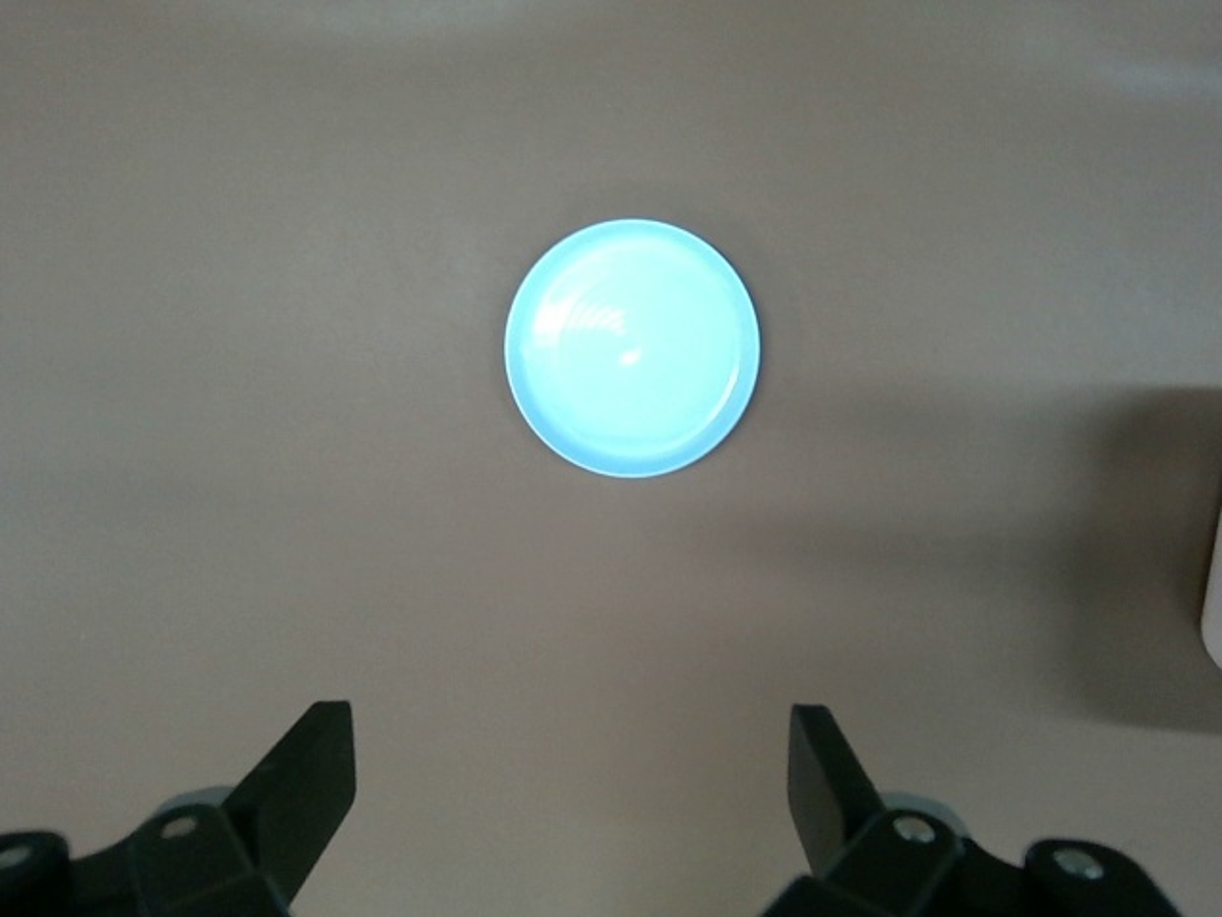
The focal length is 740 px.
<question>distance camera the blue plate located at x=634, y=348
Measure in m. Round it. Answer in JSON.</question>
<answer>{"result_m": 0.55}</answer>
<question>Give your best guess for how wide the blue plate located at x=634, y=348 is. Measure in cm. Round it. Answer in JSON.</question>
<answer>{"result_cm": 19}</answer>
